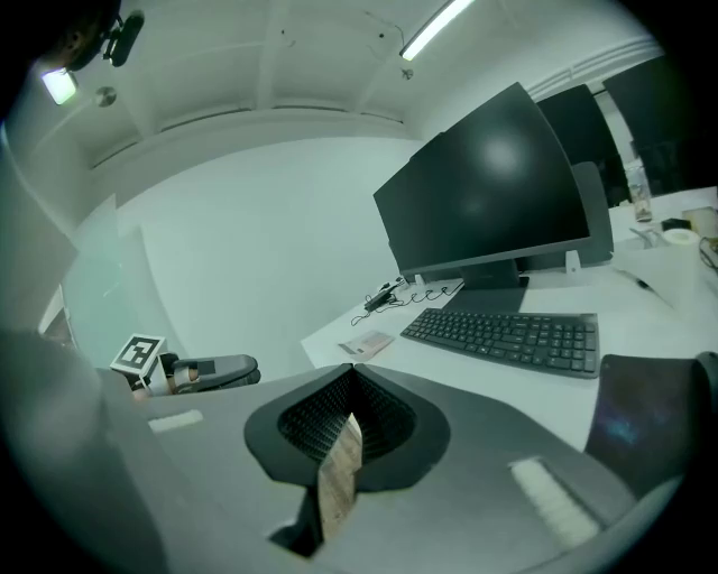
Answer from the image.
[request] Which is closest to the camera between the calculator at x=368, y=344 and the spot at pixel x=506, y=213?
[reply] spot at pixel x=506, y=213
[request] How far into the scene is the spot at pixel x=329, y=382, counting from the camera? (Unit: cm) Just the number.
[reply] 8.0
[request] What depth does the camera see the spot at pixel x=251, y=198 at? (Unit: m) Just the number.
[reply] 1.194
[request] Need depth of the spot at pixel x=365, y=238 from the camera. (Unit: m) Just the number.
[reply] 1.593
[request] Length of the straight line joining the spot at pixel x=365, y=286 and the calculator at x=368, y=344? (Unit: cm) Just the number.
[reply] 112.2
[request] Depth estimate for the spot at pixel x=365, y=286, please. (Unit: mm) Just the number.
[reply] 1543
